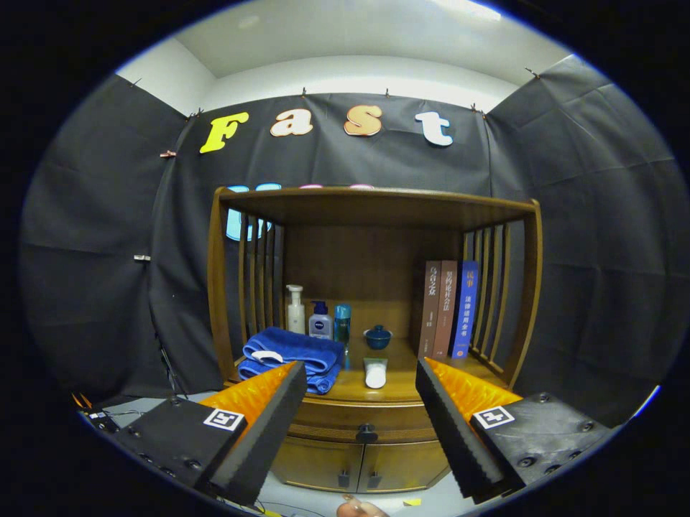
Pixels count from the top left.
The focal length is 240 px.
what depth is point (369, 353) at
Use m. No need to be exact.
0.53 m
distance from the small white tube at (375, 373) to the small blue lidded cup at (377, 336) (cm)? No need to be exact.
17 cm
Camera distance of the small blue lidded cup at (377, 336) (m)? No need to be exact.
0.54 m
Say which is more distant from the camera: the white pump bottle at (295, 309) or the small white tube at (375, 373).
the white pump bottle
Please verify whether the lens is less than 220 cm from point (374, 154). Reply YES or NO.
YES
